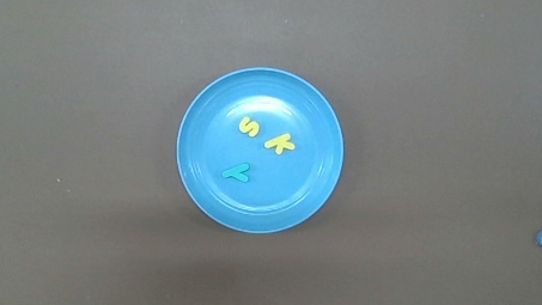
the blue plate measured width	20cm
